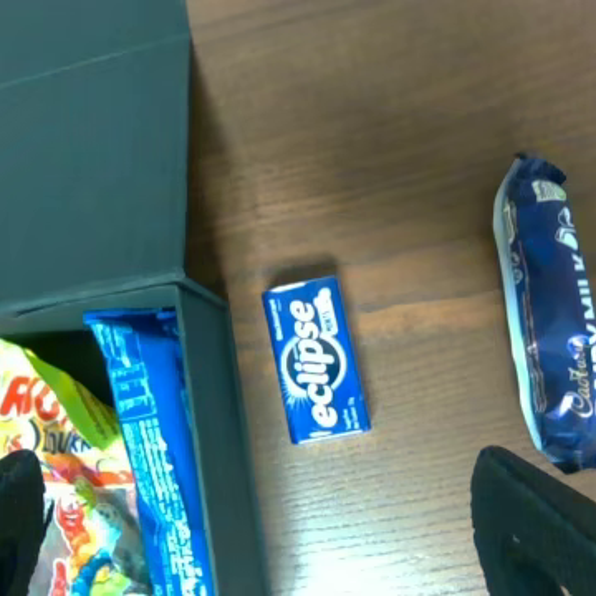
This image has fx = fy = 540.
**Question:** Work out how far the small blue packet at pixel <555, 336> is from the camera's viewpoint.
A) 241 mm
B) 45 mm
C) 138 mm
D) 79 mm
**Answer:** A

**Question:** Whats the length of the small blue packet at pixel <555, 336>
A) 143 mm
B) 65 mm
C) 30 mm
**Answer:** A

